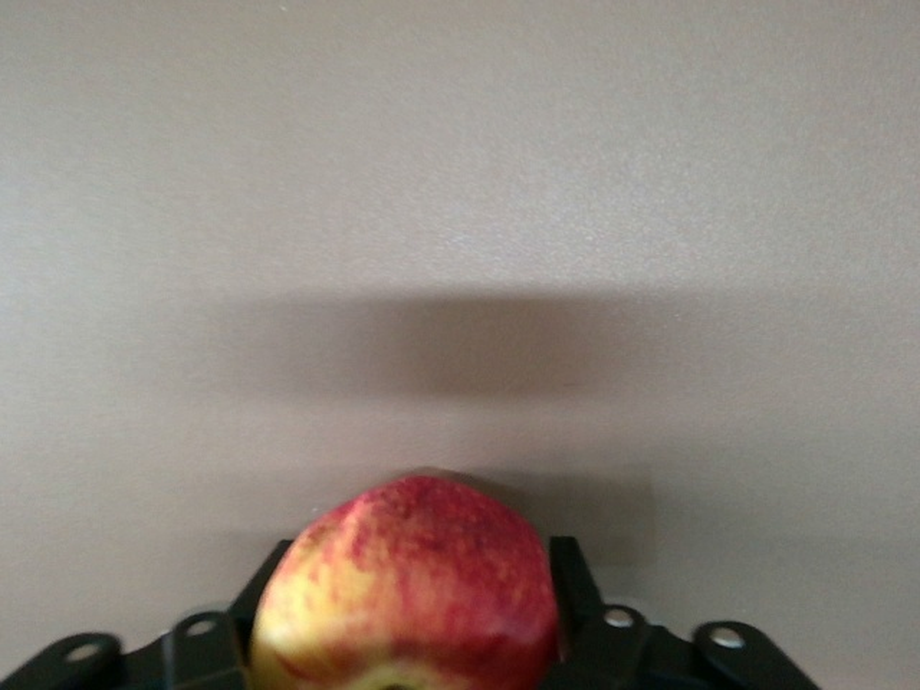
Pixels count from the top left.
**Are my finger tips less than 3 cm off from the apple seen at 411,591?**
No

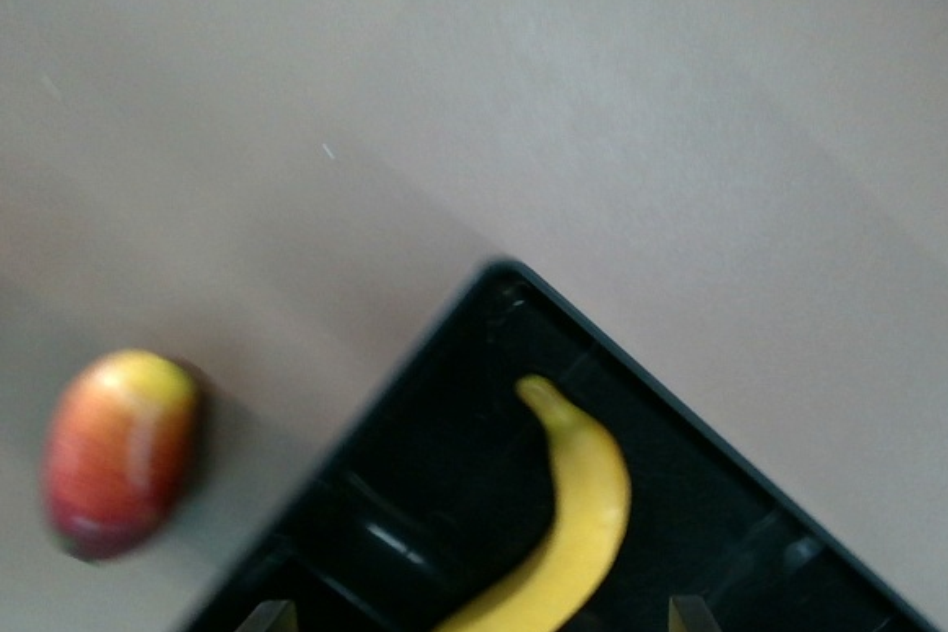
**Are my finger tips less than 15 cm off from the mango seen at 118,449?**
No

